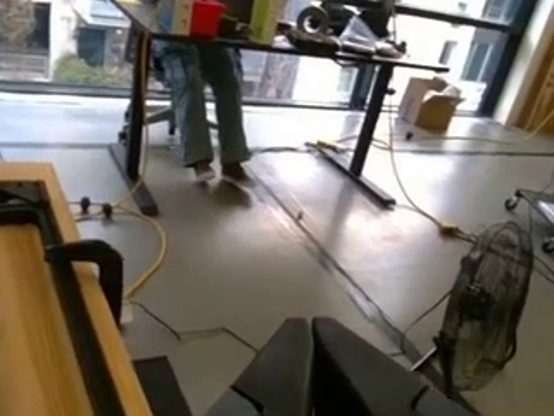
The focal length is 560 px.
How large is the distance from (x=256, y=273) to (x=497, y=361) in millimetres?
961

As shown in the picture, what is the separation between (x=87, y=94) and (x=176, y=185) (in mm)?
1231

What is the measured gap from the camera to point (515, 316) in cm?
181.9

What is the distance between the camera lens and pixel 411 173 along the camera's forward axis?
12.182 feet

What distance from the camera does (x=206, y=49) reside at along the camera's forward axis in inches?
105.26

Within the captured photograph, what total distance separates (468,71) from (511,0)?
0.686m

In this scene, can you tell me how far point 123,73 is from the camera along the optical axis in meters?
3.673

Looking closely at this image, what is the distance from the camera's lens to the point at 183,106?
2782 mm

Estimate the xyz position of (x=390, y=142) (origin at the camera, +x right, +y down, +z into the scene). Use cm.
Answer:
(84.1, -48.0, 419.7)

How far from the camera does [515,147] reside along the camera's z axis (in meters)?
4.779

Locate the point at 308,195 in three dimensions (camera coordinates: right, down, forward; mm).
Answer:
(167, -62, 3052)

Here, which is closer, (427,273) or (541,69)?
(427,273)

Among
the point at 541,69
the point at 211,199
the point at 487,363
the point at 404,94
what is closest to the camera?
the point at 487,363

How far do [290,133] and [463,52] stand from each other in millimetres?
2224

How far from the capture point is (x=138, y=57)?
7.681 ft

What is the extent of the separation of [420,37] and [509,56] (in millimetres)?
1068

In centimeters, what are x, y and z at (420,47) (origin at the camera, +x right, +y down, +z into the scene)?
(122.4, -136.9, 489.5)

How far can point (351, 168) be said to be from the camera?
134.22 inches

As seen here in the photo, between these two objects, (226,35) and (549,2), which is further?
(549,2)

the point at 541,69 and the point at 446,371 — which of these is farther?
the point at 541,69

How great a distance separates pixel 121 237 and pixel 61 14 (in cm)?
179.8

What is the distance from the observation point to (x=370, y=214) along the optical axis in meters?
3.009

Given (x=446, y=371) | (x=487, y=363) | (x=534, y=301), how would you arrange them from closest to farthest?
(x=446, y=371) < (x=487, y=363) < (x=534, y=301)
